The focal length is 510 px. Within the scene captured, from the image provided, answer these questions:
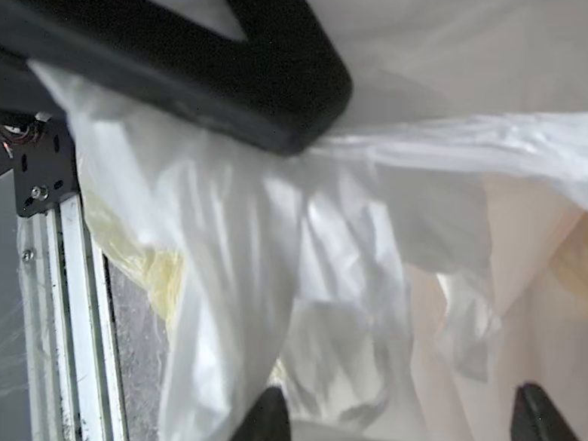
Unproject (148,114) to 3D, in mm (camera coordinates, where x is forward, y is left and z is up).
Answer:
(71, 18, 13)

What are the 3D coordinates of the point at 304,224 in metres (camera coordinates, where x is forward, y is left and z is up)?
(0.081, -0.002, 0.000)

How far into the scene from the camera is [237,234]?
3.10 inches

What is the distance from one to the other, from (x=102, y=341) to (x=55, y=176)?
0.134 meters

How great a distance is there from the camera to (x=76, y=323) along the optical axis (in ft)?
1.496

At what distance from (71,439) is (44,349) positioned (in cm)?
6.9

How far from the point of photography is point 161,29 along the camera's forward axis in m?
0.065

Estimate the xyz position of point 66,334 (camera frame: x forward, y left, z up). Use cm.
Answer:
(46.1, 16.8, -7.7)

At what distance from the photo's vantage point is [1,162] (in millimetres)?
507

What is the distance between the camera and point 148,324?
417mm

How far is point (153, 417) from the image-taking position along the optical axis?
1.331 ft

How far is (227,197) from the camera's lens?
7.7 cm

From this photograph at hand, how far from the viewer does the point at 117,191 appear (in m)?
0.075

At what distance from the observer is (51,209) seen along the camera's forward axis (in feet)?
1.588
